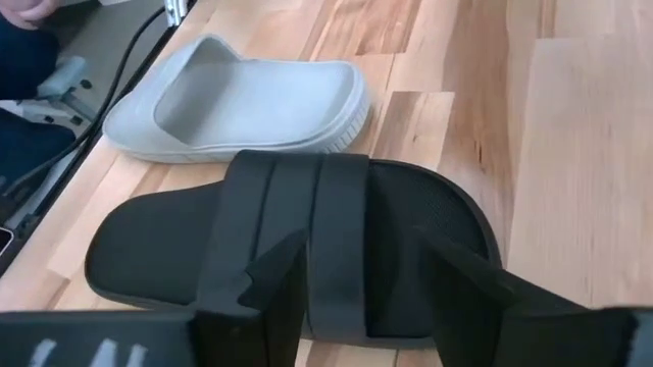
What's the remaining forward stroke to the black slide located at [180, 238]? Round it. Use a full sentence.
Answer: The approach depth from the fingertips to the black slide located at [180, 238] is about 9 cm.
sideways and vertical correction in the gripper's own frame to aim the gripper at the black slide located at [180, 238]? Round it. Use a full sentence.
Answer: The gripper should go 11 cm to the left and 5 cm down.
